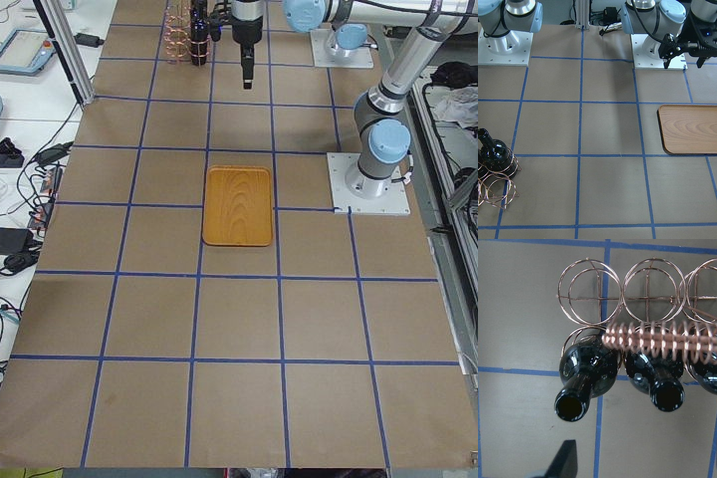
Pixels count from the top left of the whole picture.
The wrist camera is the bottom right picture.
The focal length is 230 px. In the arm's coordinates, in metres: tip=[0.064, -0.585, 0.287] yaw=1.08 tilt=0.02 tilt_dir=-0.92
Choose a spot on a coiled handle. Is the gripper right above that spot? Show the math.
Coiled handle: at (691, 340)
Where the gripper would land: (636, 372)
Offset right in the picture ≈ 0.030 m
Offset up in the picture ≈ 0.071 m
Picture right, in the arm's axes = (cos(yaw), sin(yaw)) = (cos(1.08), sin(1.08)) = (0.471, 0.882)
Picture up, in the arm's axes = (-sin(yaw), cos(yaw)) = (-0.882, 0.471)
Move = offset right * picture right + offset up * picture up = 0.030 * (0.471, 0.882) + 0.071 * (-0.882, 0.471) = (-0.048, 0.060) m
New position = tip + move = (0.064, -0.585) + (-0.048, 0.060) = (0.016, -0.525) m
Distance to move = sqrt((-0.048)^2 + 0.060^2) = 0.077 m
Lined up (within 0.02 m)? 0.077 >= 0.02, so no
